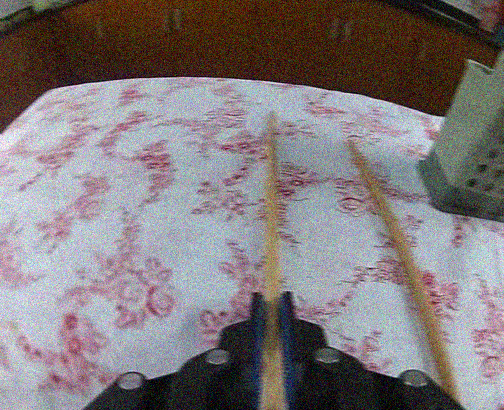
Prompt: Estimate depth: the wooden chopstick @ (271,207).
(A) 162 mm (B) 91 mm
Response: (A)

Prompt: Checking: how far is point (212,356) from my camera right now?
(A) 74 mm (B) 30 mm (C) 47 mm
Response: (A)

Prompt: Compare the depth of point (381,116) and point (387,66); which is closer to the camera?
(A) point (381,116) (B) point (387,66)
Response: (A)

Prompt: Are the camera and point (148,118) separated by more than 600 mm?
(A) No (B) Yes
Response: (A)

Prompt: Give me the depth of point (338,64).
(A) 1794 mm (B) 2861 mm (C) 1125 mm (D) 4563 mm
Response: (C)

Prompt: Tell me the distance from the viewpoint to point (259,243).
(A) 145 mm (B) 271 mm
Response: (A)

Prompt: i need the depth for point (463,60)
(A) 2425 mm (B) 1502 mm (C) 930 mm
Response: (C)

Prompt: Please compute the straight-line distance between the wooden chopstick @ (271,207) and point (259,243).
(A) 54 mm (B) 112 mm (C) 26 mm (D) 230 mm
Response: (C)

